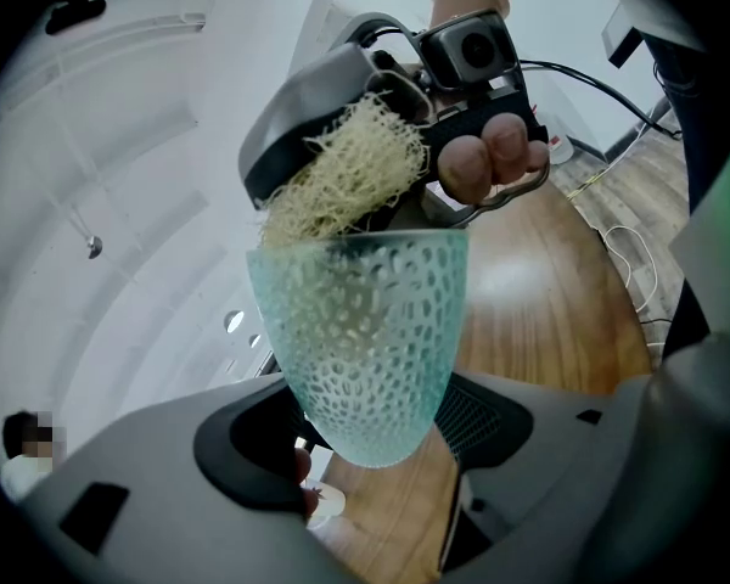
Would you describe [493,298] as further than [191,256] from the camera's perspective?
No

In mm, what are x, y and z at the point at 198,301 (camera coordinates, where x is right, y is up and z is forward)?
(-3211, -212, 2840)

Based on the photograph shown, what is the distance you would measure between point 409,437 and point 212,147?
3282 millimetres

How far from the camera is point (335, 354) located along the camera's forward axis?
2.79 inches

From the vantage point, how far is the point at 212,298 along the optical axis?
3.141 meters

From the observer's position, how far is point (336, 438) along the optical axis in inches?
3.87

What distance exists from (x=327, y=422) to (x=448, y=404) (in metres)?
0.070

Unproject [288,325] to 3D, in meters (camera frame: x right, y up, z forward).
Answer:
(-0.031, -0.014, 0.071)

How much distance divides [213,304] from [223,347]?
1.269m

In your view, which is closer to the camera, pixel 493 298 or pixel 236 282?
pixel 493 298

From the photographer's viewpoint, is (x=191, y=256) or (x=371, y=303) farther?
(x=191, y=256)

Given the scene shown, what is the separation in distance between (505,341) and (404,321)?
0.259 metres

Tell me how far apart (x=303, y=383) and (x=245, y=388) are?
29 millimetres

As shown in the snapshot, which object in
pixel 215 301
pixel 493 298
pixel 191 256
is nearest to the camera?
pixel 493 298

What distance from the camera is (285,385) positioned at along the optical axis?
0.089 metres

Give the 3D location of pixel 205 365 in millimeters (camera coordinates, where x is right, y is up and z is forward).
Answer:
(-3662, -1743, 3288)

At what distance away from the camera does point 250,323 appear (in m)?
4.424

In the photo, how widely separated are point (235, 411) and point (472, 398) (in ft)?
0.337

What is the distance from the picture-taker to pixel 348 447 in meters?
0.099

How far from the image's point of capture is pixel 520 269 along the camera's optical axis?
264 millimetres

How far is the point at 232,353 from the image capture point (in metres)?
4.129

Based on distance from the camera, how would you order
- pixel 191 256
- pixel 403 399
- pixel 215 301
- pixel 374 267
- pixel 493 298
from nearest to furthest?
1. pixel 374 267
2. pixel 403 399
3. pixel 493 298
4. pixel 191 256
5. pixel 215 301

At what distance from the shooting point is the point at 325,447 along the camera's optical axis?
1.566 feet
